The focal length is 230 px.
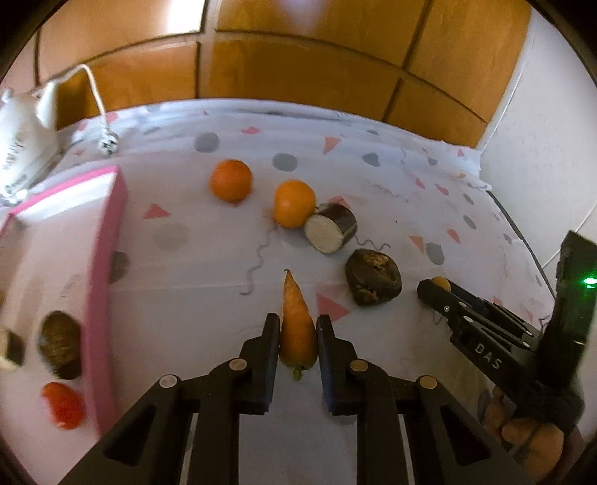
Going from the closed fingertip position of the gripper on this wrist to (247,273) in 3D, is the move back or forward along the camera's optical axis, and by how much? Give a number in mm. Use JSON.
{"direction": "forward", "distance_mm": 26}

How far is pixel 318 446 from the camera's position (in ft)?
0.31

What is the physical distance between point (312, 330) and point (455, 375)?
13.6 cm

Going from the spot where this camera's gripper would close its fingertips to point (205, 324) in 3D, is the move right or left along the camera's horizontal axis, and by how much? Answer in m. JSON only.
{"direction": "left", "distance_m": 0.055}

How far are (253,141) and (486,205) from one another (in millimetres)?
492

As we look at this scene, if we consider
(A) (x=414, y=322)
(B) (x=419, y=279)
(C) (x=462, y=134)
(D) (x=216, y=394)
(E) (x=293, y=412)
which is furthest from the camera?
(C) (x=462, y=134)

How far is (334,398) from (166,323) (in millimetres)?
108

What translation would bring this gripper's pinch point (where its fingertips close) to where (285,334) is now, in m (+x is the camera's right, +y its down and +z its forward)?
(-0.005, 0.003, -0.020)

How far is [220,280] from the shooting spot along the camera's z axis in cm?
14.9

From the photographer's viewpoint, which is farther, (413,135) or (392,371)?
(413,135)

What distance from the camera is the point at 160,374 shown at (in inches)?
4.00

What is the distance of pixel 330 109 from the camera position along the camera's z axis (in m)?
0.36

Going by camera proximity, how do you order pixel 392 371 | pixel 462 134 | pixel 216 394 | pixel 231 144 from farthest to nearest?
pixel 462 134 > pixel 231 144 > pixel 392 371 > pixel 216 394

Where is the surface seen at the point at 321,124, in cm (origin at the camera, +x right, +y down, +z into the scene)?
(4.1, -22.7, 33.6)

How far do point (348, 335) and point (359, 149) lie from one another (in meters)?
0.26

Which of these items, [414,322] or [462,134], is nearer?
[414,322]

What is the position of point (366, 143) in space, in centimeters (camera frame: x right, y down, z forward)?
(10.2, -17.0, 29.2)

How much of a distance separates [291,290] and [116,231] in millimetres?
152

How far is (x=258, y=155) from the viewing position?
25.2 cm

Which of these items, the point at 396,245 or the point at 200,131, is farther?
the point at 200,131

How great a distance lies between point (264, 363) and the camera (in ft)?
0.26

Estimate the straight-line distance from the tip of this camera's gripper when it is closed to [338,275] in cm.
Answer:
5.9

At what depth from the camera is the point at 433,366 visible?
0.455ft

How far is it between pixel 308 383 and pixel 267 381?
5.6 cm

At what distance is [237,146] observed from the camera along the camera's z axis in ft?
0.80

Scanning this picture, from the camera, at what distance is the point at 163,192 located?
18.7 cm

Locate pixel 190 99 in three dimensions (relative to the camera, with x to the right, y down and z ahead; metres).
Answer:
(-0.186, -0.282, 0.297)
